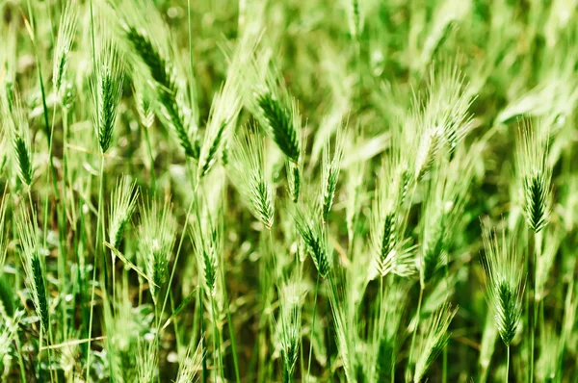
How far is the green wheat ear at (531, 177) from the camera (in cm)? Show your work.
Edge pixels: (526, 120), (542, 229)
Real size ≈ 10.2 cm
Size in the image = √((542 − 526)² + (229 − 120)²) = 110 px
Focal length ≈ 1370 px
Depth = focal length × real size / size in the image = 1370 × 10.2 / 110 = 127.0 cm
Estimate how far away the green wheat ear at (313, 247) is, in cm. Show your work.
Edge pixels: (297, 208), (328, 274)
Real size ≈ 6.6 cm
Size in the image = √((328 − 297)² + (274 − 208)²) = 73 px
Depth = focal length × real size / size in the image = 1370 × 6.6 / 73 = 123.9 cm
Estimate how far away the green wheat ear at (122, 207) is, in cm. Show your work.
Edge pixels: (129, 175), (112, 245)
Real size ≈ 6.6 cm
Size in the image = √((129 − 112)² + (245 − 175)²) = 72 px
Depth = focal length × real size / size in the image = 1370 × 6.6 / 72 = 125.6 cm
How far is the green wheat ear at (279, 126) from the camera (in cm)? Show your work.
Edge pixels: (264, 91), (297, 162)
Real size ≈ 7.0 cm
Size in the image = √((297 − 264)² + (162 − 91)²) = 78 px
Depth = focal length × real size / size in the image = 1370 × 7.0 / 78 = 122.9 cm
